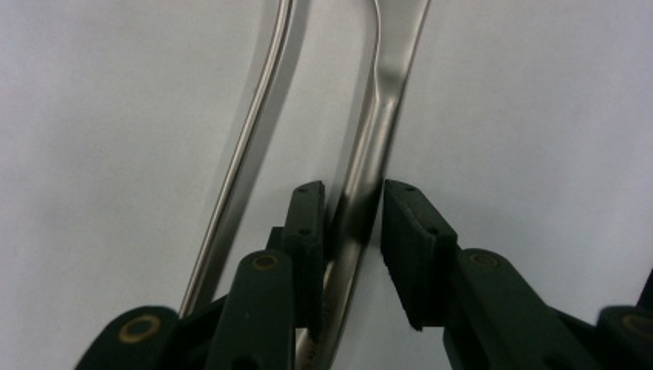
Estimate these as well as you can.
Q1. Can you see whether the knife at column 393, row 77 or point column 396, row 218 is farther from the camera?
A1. It would be the knife at column 393, row 77.

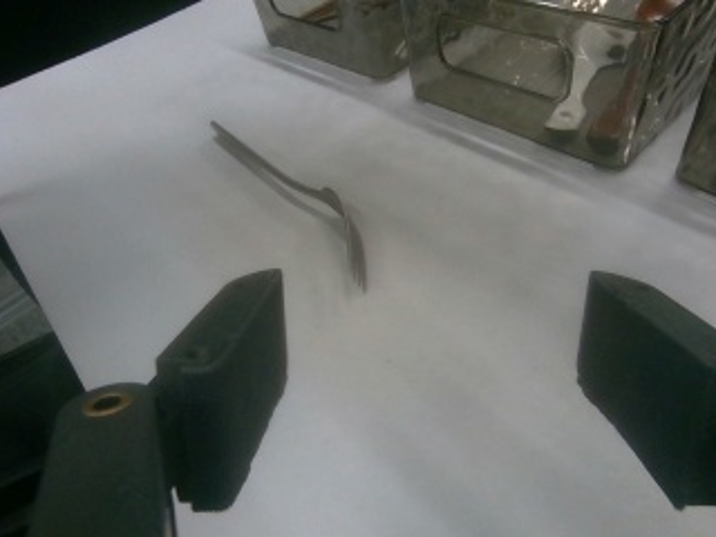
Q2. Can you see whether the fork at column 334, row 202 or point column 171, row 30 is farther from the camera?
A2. It would be point column 171, row 30.

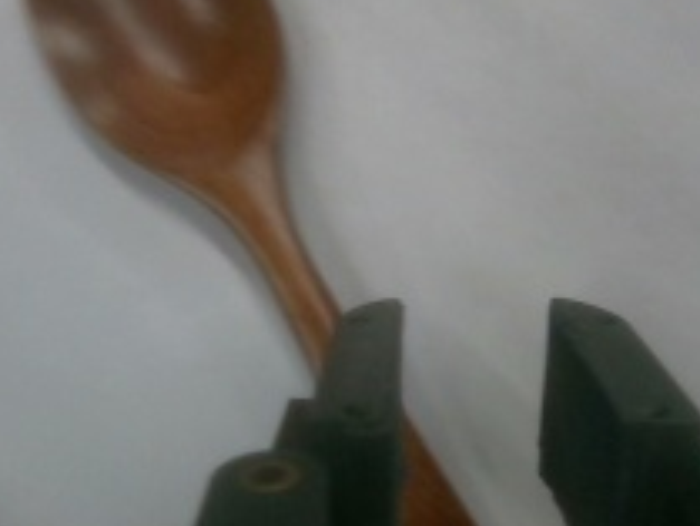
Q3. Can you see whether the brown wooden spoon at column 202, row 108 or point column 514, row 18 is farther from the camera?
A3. It would be point column 514, row 18.

